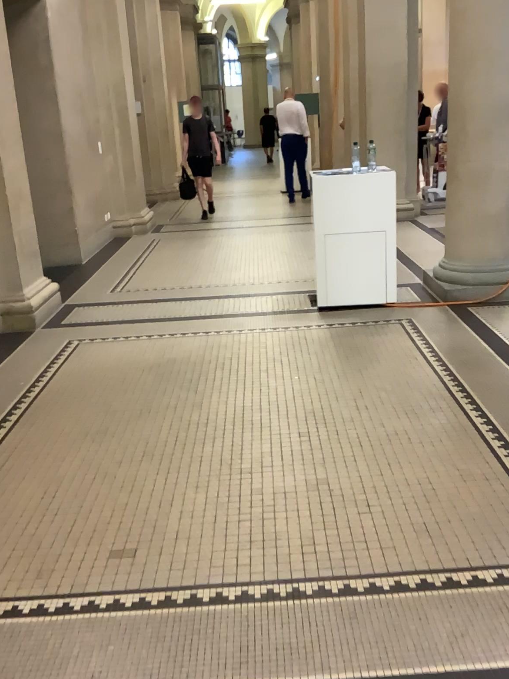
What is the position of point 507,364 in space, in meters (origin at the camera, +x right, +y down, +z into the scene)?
(1.42, 0.14, 3.89)

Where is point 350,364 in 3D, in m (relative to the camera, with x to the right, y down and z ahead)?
(0.56, 0.15, 4.07)

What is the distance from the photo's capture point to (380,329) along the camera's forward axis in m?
4.66

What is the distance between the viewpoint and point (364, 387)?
372 centimetres

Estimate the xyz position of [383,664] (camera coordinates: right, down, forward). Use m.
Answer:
(0.34, 0.86, 1.87)

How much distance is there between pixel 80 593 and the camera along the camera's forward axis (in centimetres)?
225

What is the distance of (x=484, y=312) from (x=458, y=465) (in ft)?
7.39

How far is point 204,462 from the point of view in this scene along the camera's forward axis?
9.99ft

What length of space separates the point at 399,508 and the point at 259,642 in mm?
825

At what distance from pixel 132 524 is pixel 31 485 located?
1.94 feet

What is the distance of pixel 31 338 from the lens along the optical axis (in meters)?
4.96

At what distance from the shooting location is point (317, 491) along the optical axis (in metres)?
2.74

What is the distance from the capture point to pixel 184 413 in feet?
11.7

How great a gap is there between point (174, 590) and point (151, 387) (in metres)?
1.80

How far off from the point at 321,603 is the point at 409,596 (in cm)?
27

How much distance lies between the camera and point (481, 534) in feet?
7.90

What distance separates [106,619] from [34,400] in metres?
1.94

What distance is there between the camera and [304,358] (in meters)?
4.23
